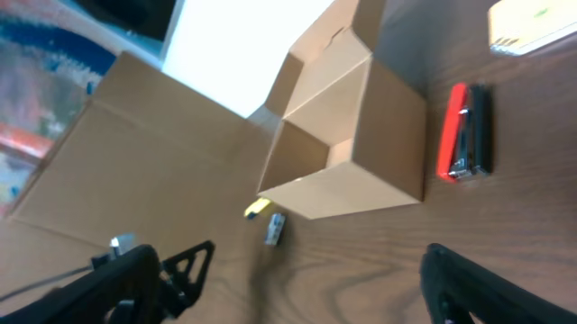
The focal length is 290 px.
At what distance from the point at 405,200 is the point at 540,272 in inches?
4.79

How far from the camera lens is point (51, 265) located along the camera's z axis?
0.876 m

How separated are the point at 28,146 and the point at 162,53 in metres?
0.569

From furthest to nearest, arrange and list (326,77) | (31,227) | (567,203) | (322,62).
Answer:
(31,227) > (322,62) > (326,77) > (567,203)

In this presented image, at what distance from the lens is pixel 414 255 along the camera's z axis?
0.915ft

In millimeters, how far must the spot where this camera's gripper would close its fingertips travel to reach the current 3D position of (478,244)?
213

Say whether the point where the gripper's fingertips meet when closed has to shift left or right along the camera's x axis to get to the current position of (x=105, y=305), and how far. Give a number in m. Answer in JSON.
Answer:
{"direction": "left", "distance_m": 0.045}

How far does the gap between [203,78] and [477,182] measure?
1.018 metres

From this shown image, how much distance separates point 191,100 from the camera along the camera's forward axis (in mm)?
1128

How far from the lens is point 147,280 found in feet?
0.300

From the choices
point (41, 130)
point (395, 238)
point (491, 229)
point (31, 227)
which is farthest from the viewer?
point (41, 130)

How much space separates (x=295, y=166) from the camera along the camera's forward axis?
1.495 ft

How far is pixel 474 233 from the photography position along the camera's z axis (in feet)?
0.789

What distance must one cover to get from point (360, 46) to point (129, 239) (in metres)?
0.385

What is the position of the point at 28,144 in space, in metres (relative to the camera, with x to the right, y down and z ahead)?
(-0.903, -0.057, 1.016)

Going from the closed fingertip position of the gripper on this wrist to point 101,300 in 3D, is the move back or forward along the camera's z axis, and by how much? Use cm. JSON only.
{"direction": "back", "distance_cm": 2.3}

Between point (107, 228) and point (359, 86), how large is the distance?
94.3cm

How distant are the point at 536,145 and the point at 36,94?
4.518ft

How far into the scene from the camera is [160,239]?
99.2 cm

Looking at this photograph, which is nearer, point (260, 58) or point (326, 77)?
point (326, 77)

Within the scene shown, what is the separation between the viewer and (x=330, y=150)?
0.495 metres

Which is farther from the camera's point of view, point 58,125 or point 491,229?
point 58,125

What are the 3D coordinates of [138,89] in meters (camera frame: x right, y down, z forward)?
(-0.536, -0.259, 1.059)

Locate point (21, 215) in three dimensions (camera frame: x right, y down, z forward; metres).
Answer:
(-0.794, 0.165, 0.869)

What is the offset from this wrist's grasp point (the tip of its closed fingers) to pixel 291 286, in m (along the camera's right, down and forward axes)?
(0.009, 0.147, 0.325)

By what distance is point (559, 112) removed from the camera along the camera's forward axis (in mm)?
227

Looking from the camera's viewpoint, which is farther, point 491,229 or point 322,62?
point 322,62
